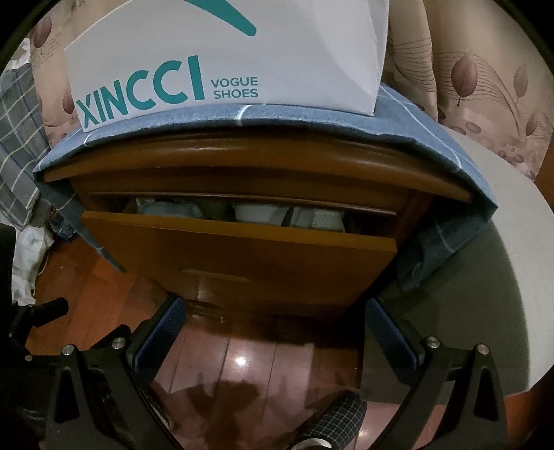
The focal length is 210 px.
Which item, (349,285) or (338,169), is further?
(349,285)

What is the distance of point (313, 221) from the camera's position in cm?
24.4

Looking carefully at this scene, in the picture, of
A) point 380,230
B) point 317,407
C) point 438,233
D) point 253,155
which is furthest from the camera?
point 317,407

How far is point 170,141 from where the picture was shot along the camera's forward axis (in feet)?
0.376

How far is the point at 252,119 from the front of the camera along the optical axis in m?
0.088

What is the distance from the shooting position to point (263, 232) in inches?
6.98

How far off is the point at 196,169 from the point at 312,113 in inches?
4.35

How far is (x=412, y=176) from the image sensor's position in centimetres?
10.9

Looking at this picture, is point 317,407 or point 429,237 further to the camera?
point 317,407

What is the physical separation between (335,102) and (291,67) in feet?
0.122

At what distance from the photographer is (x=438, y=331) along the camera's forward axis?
16.6 centimetres

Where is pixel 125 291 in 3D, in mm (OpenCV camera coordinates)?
(-475, 176, 535)

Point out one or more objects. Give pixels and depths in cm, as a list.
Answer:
- blue cloth [398,107]: 14.8 cm
- white shoe box [222,59]: 10.0 cm
- red wood floor [242,360]: 43.6 cm

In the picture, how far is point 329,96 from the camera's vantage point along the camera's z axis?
0.115 m

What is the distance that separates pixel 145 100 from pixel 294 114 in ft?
0.430

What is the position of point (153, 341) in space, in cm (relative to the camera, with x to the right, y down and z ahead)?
(-5.2, 4.5, 7.2)

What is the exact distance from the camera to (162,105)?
12.8 centimetres

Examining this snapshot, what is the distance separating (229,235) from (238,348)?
1.276ft
